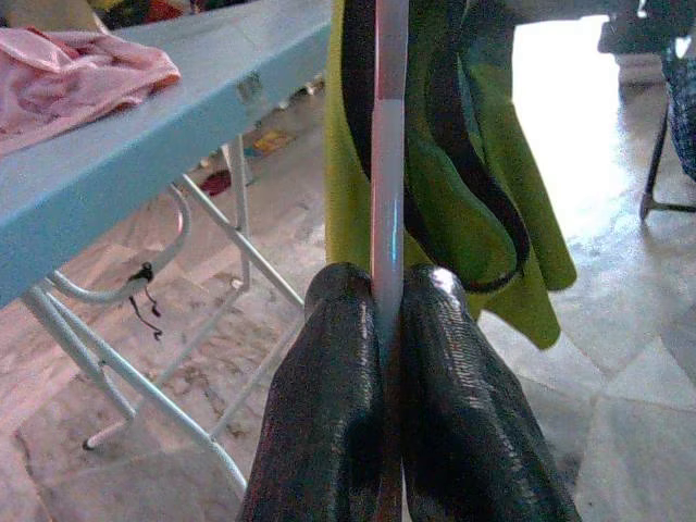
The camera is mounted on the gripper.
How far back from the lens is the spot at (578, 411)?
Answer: 819 millimetres
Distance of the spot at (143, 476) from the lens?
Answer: 914 millimetres
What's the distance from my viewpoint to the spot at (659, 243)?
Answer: 1047 millimetres
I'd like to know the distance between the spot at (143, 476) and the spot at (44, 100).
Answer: 816 millimetres
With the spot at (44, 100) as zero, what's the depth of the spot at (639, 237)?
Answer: 692 millimetres
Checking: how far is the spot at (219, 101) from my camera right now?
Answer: 351 millimetres
